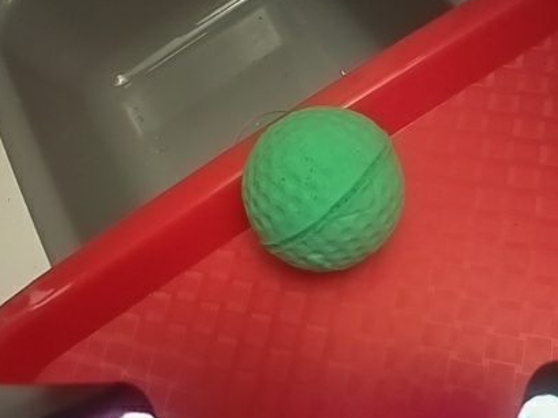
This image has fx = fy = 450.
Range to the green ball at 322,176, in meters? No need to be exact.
The camera is 0.11 m from the green ball at 322,176.

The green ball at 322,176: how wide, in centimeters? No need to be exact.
Just about 4 cm.

